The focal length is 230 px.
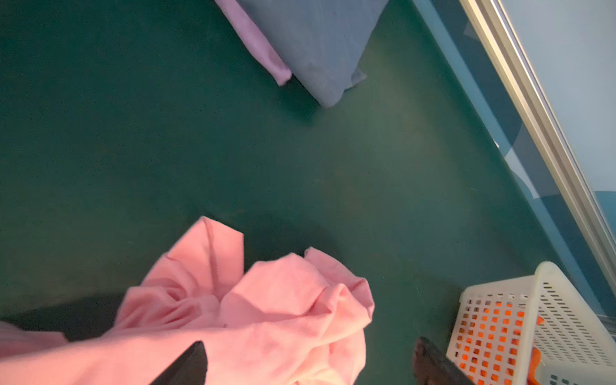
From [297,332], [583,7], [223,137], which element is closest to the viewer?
[297,332]

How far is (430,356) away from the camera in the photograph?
7.7cm

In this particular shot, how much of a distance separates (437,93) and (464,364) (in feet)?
1.19

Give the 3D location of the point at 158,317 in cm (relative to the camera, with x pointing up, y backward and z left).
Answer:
(-8.3, -16.4, 10.6)

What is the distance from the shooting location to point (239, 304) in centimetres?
16.6

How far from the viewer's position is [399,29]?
352 millimetres

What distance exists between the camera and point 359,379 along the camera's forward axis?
252 millimetres

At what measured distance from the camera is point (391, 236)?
0.30 m

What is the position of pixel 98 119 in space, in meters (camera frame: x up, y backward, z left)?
(0.053, -0.185, 0.163)

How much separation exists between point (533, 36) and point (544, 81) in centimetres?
7.6

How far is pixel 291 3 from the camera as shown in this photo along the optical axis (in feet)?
0.68

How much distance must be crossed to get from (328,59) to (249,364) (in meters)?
0.25

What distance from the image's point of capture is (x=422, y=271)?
12.30 inches

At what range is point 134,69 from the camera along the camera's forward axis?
199mm

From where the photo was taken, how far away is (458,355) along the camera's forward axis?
0.29 meters

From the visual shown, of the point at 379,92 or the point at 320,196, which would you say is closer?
the point at 320,196

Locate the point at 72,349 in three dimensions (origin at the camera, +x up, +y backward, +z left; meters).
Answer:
(-0.082, -0.129, 0.131)

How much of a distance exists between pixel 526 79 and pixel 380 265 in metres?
0.37

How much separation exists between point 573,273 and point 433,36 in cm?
59.0

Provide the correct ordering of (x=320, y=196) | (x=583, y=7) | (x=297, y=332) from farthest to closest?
(x=583, y=7), (x=320, y=196), (x=297, y=332)

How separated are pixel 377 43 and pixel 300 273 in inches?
12.31

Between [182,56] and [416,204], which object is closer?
[182,56]

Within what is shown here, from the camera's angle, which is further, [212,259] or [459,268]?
[459,268]
